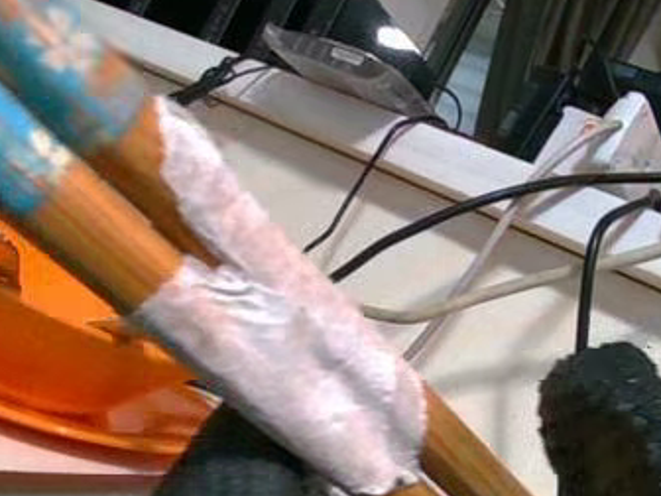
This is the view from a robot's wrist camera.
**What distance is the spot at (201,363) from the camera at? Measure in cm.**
~6.7 centimeters

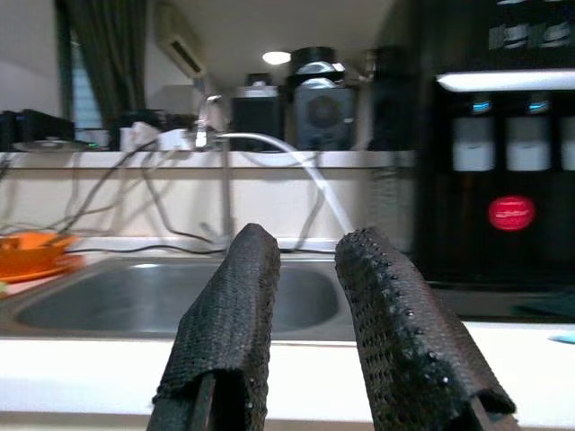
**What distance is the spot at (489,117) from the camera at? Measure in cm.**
~45.6 centimeters

